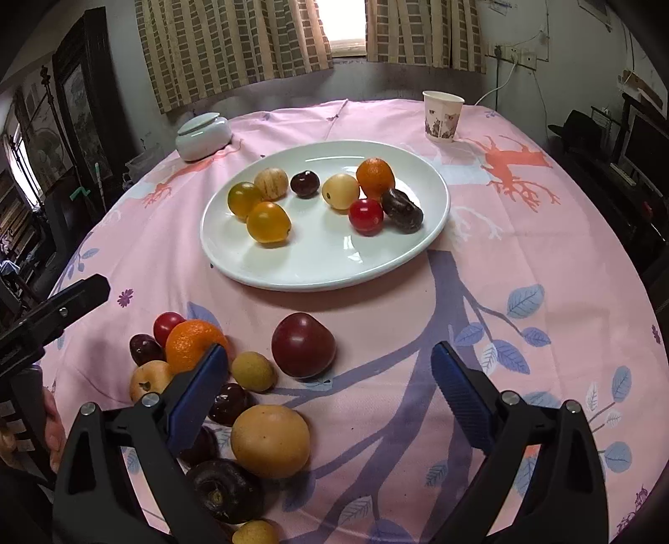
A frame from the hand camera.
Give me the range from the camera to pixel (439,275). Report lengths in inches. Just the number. 7.8
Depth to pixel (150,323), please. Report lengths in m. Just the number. 0.205
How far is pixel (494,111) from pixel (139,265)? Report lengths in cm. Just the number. 82.1
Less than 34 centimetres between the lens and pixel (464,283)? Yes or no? yes
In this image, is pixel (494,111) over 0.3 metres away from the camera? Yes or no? yes
